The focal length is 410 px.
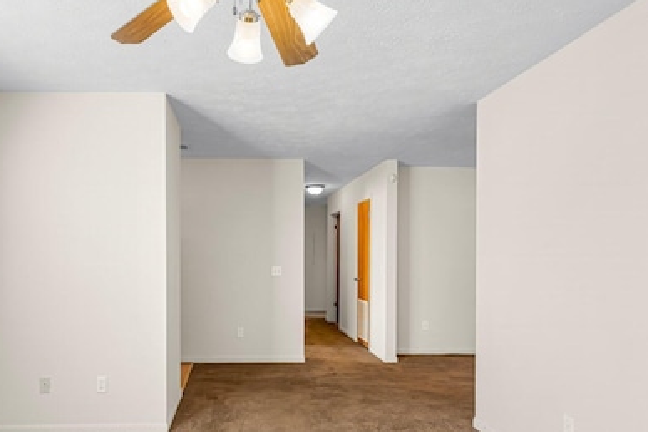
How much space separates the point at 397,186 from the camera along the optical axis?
560 cm

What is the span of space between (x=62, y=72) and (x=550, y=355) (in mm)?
3399

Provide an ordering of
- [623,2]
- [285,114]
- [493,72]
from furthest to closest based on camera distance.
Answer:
1. [285,114]
2. [493,72]
3. [623,2]

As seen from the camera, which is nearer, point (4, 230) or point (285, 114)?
point (4, 230)

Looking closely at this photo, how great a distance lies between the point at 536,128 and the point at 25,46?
3.00 m

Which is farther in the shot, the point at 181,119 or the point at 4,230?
the point at 181,119

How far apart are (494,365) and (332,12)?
273 cm

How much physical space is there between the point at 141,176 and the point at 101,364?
4.50ft

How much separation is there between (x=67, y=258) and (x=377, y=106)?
256 cm

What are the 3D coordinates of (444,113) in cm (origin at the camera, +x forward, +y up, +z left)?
(364, 79, -89)

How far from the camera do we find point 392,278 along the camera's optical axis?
522cm

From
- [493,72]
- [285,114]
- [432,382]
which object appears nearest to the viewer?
[493,72]

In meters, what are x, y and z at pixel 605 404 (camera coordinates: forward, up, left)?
(2.27, -0.96, -1.35)

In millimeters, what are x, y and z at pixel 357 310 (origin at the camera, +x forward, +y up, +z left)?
(6296, -1459, -433)

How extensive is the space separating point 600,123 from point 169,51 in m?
2.27

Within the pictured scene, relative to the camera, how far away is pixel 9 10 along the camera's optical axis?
1782 millimetres

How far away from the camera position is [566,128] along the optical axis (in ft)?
8.71

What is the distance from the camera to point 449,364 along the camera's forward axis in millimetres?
5166

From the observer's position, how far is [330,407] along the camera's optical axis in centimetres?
347

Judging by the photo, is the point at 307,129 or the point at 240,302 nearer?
the point at 307,129

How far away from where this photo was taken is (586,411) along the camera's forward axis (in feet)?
7.73

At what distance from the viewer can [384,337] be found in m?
5.20

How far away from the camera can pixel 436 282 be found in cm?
572
